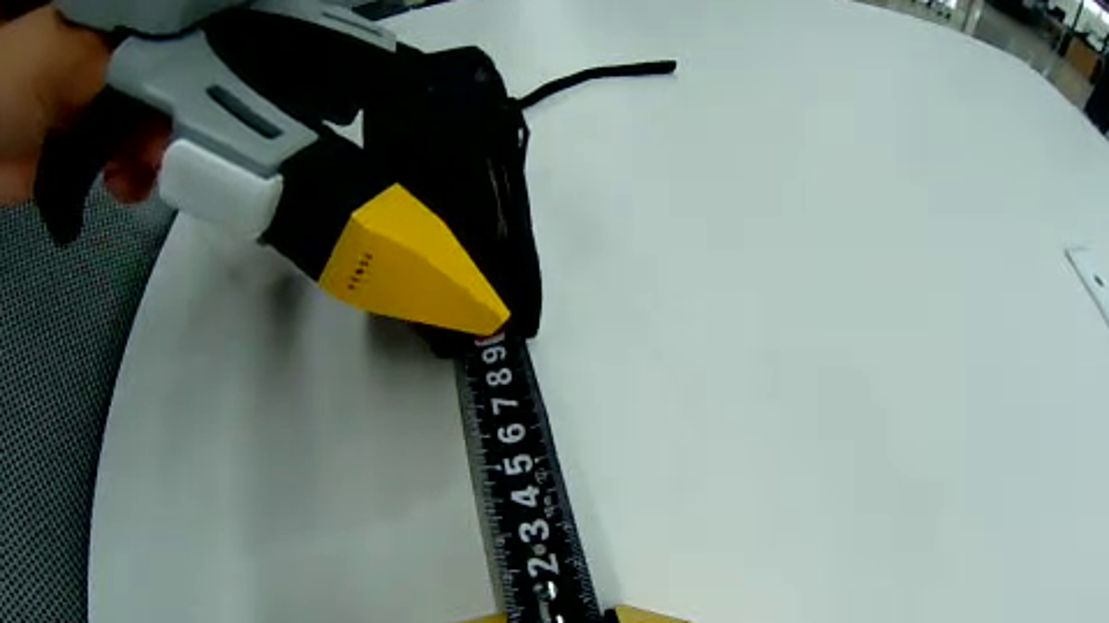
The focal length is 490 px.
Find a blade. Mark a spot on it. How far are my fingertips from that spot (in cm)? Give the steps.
Where the fingertips would meet: pixel (581, 608), depth ≈ 12.5 cm
Blade: pixel (524, 482), depth ≈ 12.9 cm
Ahead = object depth - fingertip depth = 12.9 - 12.5 = 0.4 cm
Right of the fingertips ≈ -1.5 cm
Down from the fingertips ≈ -3.6 cm
Distance = √(ahead² + right² + down²) = √(0.4² + (-1.5)² + (-3.6)²) = 3.9 cm
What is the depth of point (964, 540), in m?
0.121
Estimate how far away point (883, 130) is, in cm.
23.3
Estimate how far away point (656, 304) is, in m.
0.172
